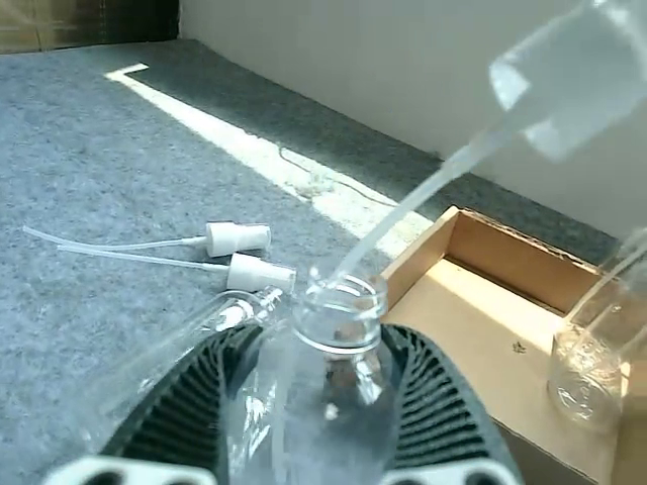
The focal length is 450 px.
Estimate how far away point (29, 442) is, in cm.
19.5
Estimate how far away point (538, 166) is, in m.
0.43
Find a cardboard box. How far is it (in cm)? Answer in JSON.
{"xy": [481, 287], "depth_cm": 32.2}
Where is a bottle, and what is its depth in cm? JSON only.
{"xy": [310, 421], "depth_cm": 9.2}
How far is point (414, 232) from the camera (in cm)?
37.0
